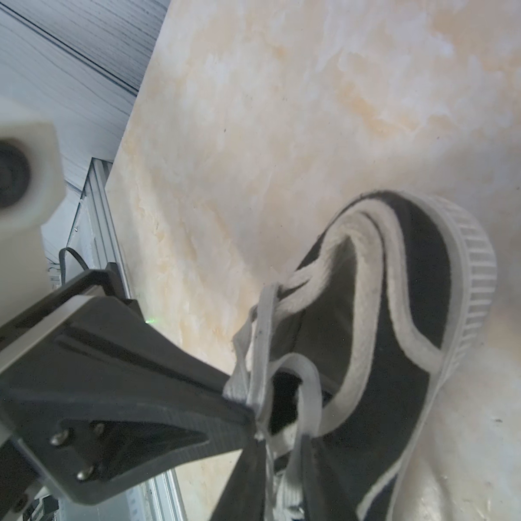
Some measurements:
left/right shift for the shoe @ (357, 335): 0.9 inches to the right
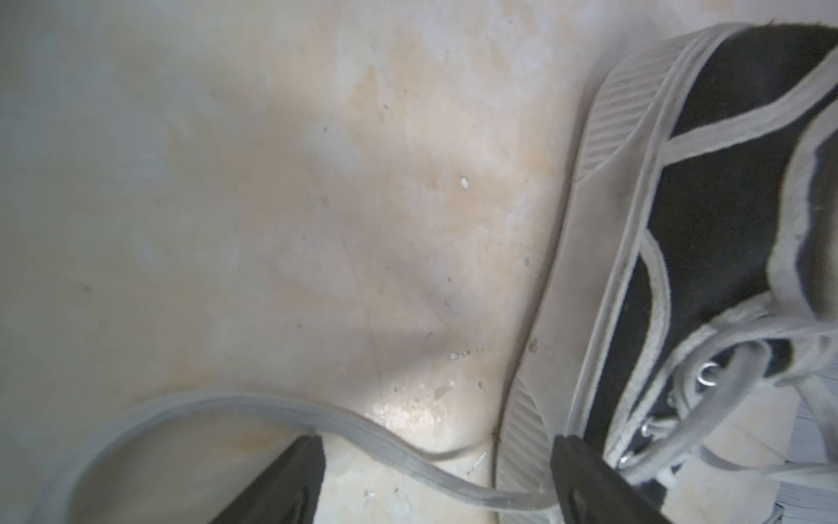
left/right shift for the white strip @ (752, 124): 4.0 inches to the right
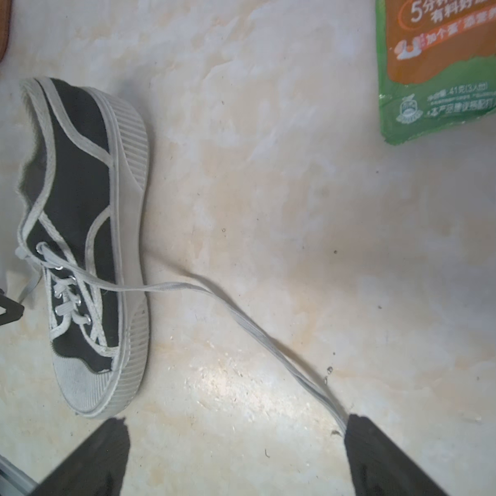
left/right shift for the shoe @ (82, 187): 4.2 inches to the left
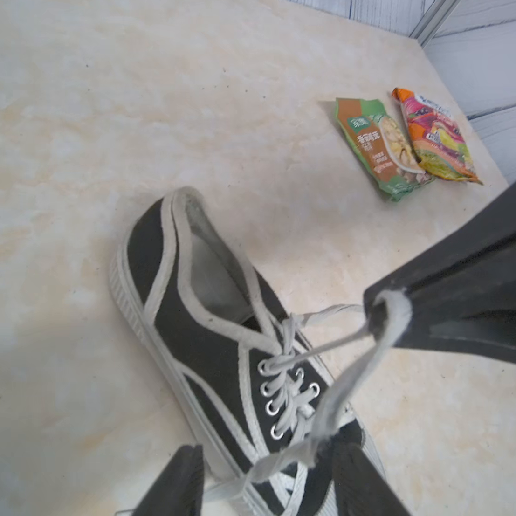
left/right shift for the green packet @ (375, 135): 6.0 inches to the right
